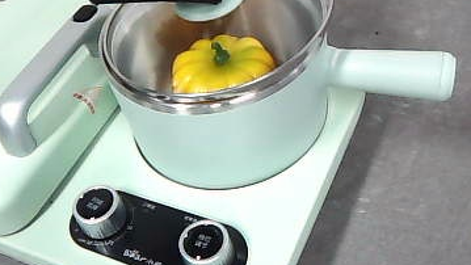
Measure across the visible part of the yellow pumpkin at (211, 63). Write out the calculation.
Actual span ≈ 7.2 cm
Edge pixels: (172, 72), (268, 51)
Apparent span = √((268 - 172)² + (72 - 51)²) = 98 px
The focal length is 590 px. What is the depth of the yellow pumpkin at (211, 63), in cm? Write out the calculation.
Distance = focal length · actual span / apparent span = 590 · 7.2 / 98 = 43.3 cm
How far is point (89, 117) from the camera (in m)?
0.460
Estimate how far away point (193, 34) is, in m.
0.452
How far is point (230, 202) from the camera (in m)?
0.412
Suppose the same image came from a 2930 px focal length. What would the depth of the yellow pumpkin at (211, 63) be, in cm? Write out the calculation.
Distance = focal length · actual span / apparent span = 2930 · 7.2 / 98 = 215.3 cm
